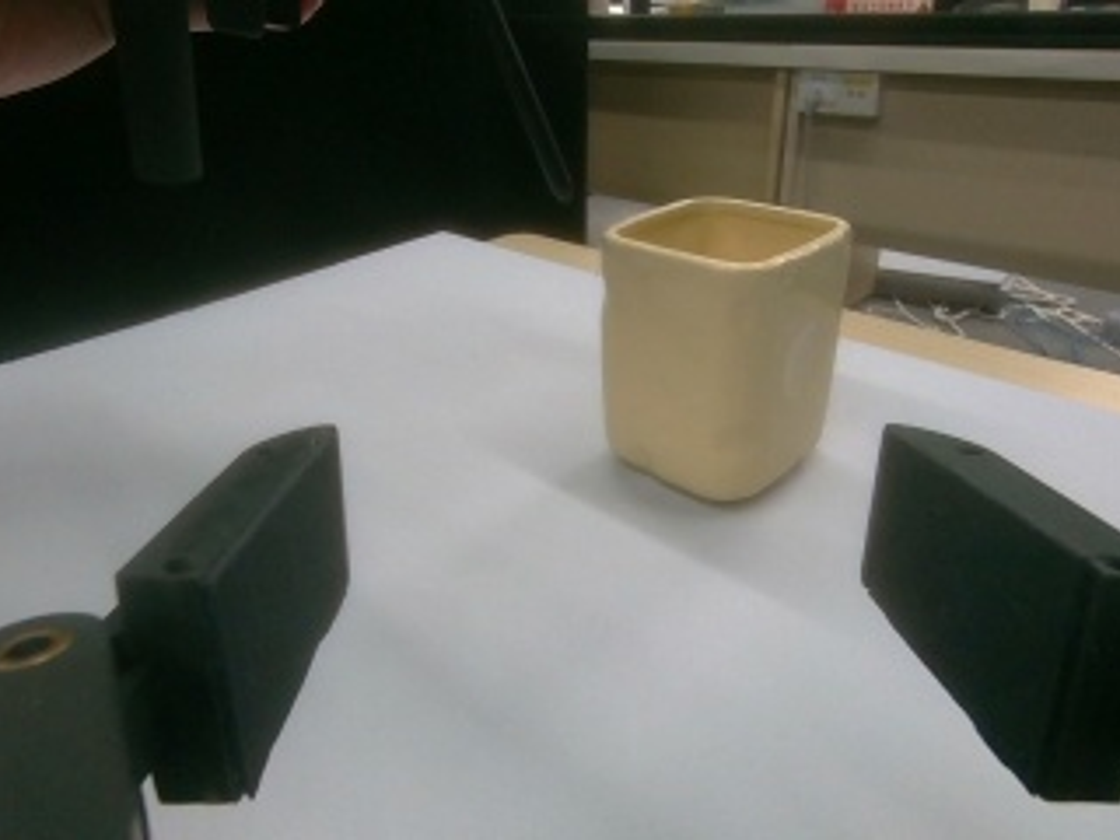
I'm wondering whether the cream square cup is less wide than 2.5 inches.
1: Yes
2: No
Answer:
2
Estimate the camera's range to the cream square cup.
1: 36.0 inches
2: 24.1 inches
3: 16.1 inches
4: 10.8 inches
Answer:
4
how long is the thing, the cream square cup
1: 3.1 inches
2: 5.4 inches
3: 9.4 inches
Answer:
2
